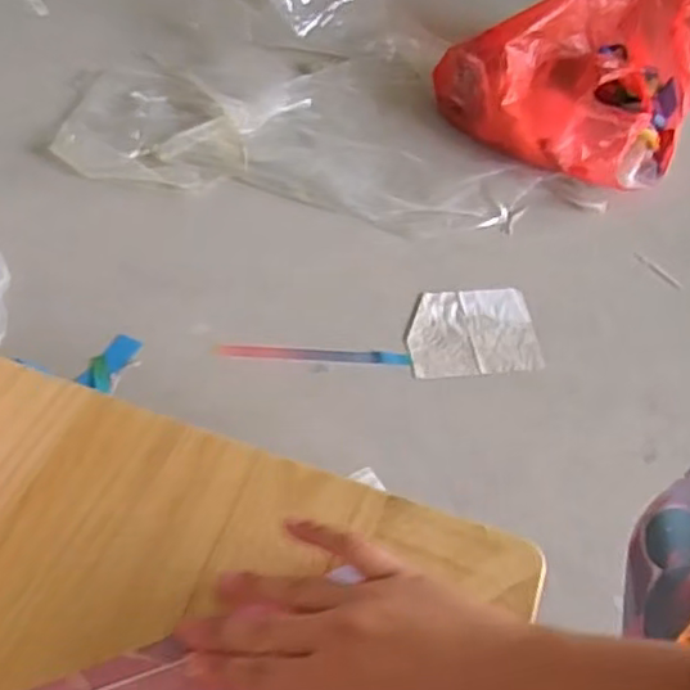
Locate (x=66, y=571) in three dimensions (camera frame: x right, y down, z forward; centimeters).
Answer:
(-15.2, 12.3, 44.5)

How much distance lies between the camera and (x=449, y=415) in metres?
1.12

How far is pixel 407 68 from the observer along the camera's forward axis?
163.1cm

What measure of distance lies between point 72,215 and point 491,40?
0.80m

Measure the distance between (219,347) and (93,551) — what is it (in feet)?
2.39

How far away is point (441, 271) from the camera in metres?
1.29

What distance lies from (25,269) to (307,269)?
1.393 ft

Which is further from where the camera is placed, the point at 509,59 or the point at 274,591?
the point at 509,59

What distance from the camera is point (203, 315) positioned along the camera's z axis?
4.009 ft

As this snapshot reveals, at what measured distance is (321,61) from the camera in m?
1.62

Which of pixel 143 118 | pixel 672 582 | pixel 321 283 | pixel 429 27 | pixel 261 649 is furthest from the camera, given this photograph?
pixel 429 27

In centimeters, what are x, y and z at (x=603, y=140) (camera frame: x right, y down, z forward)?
(43.9, -34.7, 140.3)

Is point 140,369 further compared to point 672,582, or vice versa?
point 140,369

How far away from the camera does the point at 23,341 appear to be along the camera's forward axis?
1.12 metres

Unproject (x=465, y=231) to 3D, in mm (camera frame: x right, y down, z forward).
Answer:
(198, -185, 1350)

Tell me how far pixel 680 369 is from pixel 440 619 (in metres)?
0.95

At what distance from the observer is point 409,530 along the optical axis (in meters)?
0.48

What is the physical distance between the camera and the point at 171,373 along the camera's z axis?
1.12 m

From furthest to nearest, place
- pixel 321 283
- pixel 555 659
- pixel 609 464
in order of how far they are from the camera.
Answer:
pixel 321 283
pixel 609 464
pixel 555 659

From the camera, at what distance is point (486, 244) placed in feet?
4.39

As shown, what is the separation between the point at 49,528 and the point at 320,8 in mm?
1385

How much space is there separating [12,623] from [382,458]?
693mm

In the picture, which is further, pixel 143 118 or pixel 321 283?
pixel 143 118
